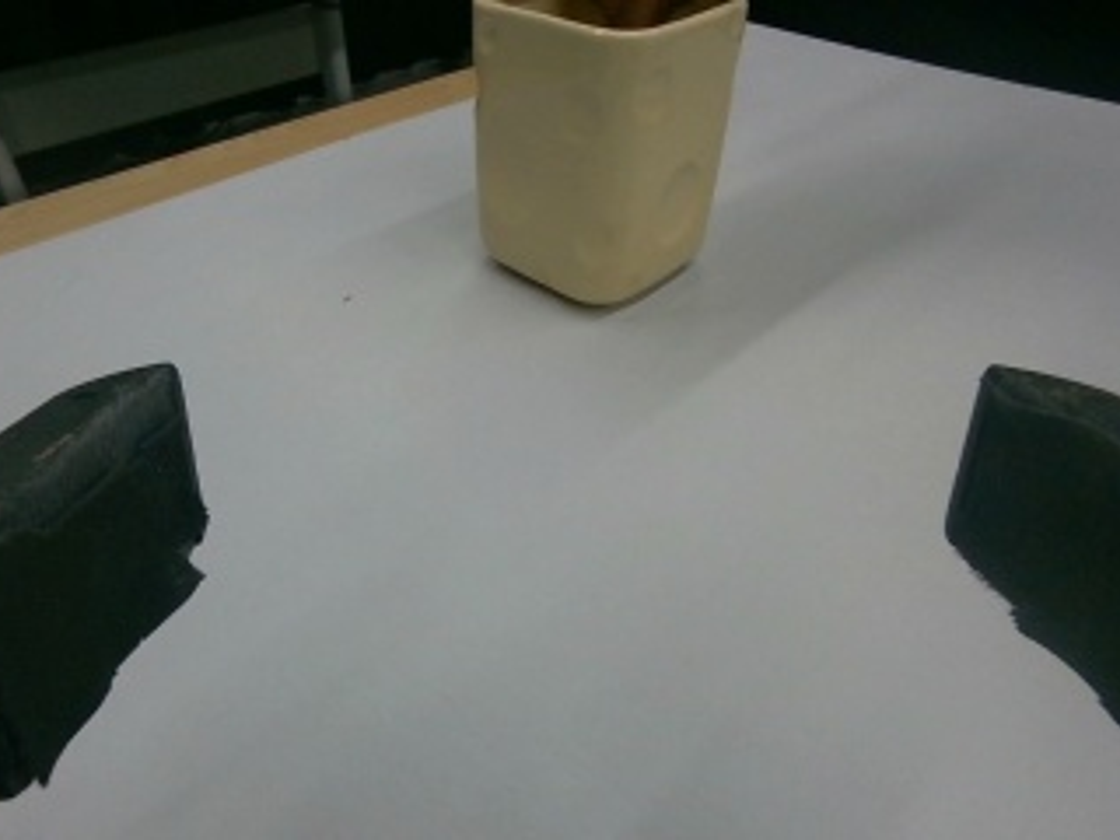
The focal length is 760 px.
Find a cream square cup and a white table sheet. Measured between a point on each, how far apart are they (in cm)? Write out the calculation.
Cream square cup: at (600, 103), depth ≈ 25.9 cm
White table sheet: at (589, 607), depth ≈ 21.2 cm
Gap across the image ≈ 16.1 cm
Depth gap = 25.9 − 21.2 = 4.7 cm
Total distance = √(gap across the image² + depth gap²) = √(16.1² + 4.7²) = 16.8 cm
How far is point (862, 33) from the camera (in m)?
0.695
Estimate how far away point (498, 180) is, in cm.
30.8
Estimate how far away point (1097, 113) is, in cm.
49.3
